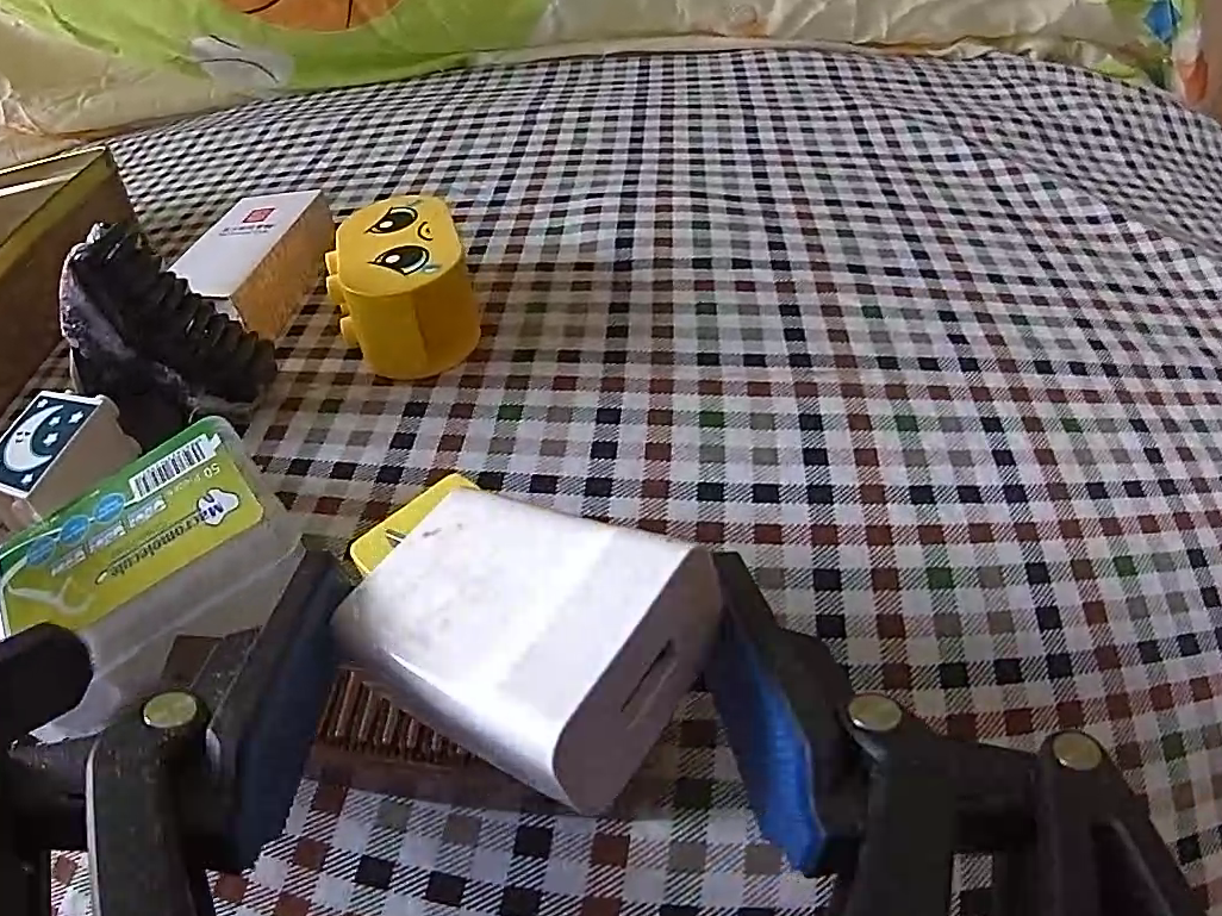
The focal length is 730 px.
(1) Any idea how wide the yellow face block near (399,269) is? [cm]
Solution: 3.8 cm, roughly.
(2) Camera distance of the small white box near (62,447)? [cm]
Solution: The depth is 16.4 cm.
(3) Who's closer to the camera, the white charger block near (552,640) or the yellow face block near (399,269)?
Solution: Should be the white charger block.
